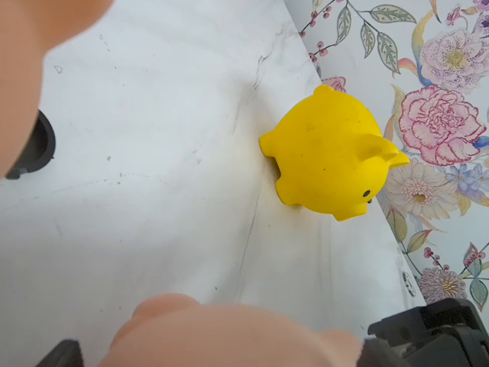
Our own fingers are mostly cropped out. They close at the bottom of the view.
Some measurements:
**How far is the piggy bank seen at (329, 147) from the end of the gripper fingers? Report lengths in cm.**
Approx. 23.1 centimeters.

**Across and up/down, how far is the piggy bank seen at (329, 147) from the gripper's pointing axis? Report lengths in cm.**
Right 9.3 centimeters, then down 3.0 centimeters.

